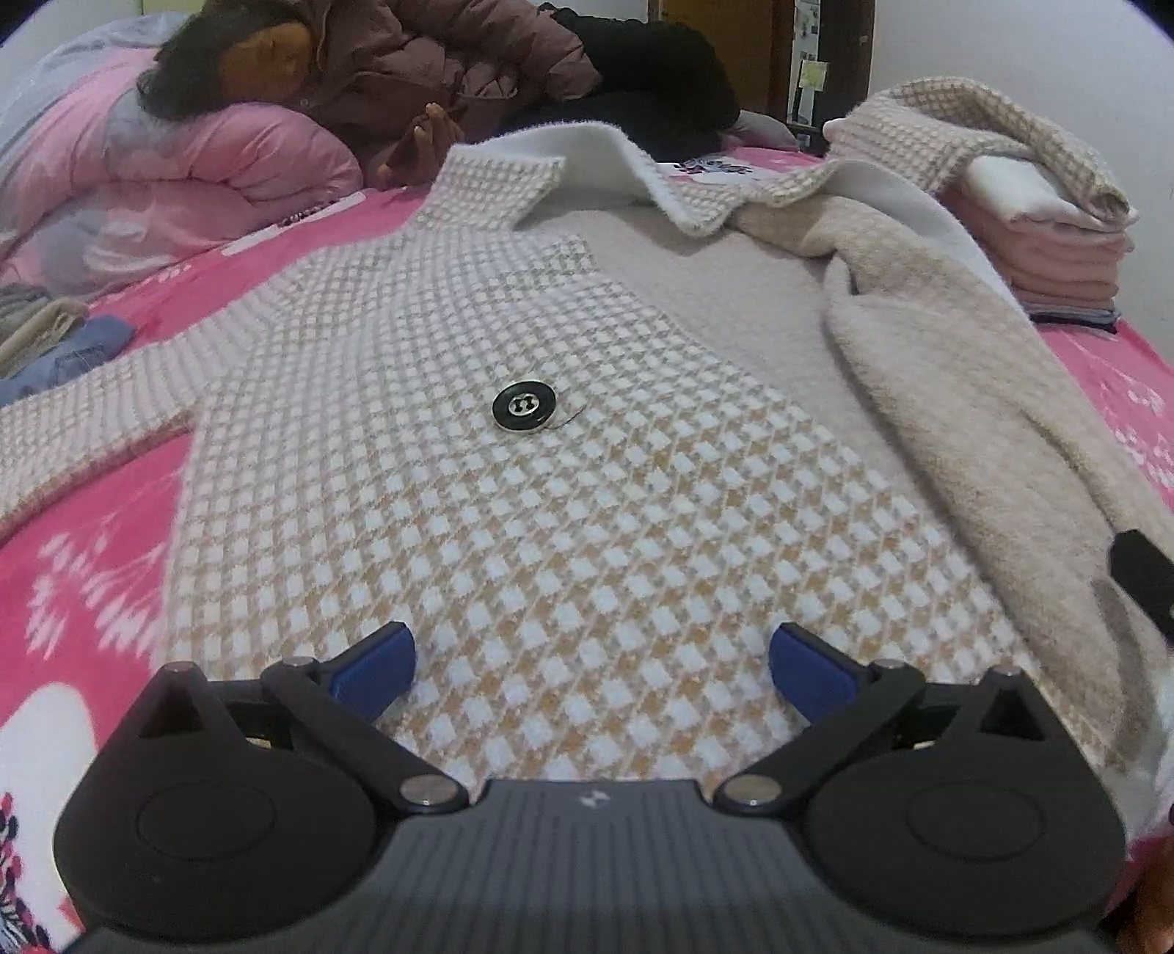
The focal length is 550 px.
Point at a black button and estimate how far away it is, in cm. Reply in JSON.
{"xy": [523, 408], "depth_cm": 23.1}
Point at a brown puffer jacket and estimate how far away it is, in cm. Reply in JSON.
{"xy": [412, 66], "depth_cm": 56.1}
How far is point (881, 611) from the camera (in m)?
0.15
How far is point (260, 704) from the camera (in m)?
0.08
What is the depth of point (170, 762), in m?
0.05
